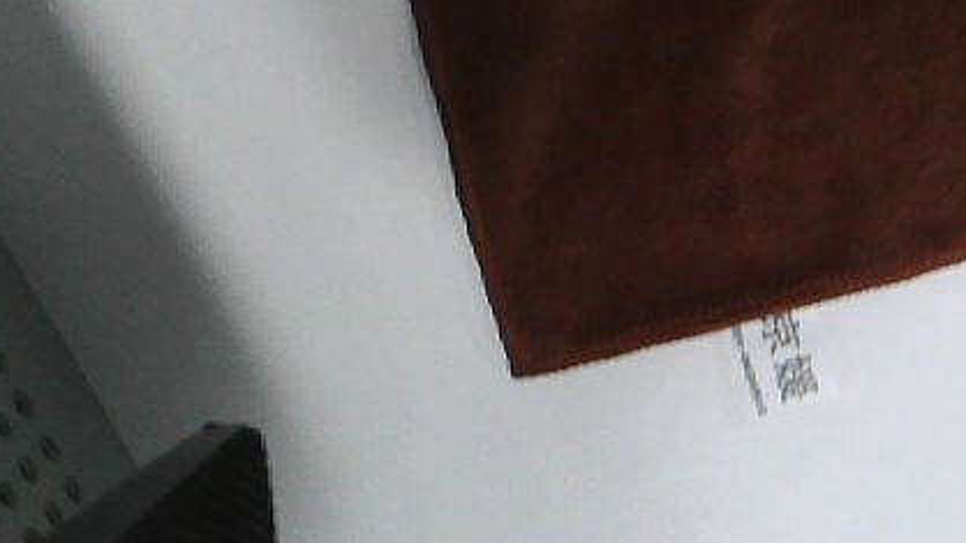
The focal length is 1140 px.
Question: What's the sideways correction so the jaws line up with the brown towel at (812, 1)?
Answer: Right 0.04 m

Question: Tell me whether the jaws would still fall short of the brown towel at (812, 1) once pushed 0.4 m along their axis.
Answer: Nope

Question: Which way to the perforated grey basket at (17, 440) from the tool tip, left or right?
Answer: Left

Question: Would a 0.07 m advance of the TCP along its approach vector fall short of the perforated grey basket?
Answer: Yep

